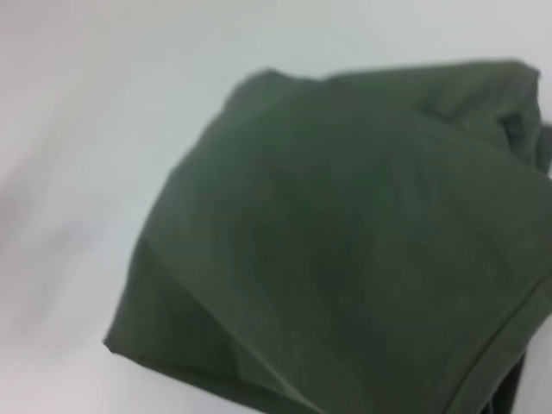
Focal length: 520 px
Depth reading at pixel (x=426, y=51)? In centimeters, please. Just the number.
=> 39.2
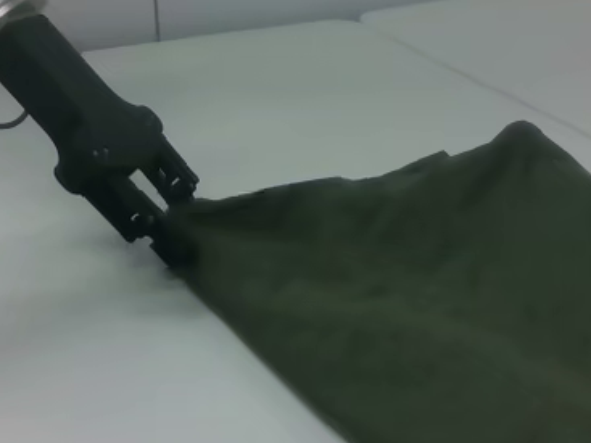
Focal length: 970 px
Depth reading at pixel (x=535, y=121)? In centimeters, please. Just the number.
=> 70.6
